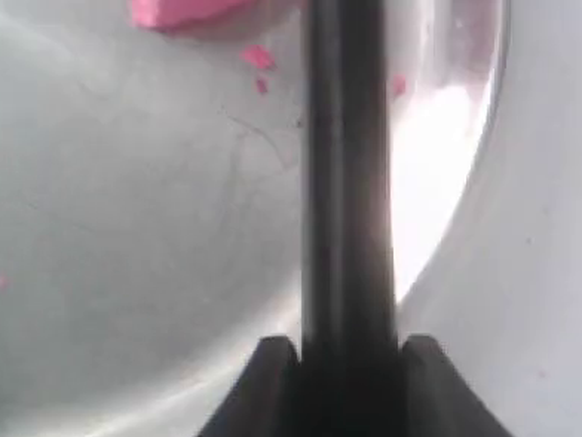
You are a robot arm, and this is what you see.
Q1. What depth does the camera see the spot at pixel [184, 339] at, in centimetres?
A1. It's about 19.1 cm away.

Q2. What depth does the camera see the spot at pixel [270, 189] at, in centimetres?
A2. About 19.2 cm.

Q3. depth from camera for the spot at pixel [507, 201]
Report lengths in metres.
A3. That's 0.202 m.

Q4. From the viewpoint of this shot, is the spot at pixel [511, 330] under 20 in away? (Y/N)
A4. Y

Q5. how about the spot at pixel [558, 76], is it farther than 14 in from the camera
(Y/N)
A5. N

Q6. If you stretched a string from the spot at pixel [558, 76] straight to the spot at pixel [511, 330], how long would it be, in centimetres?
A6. About 7.3 cm apart.

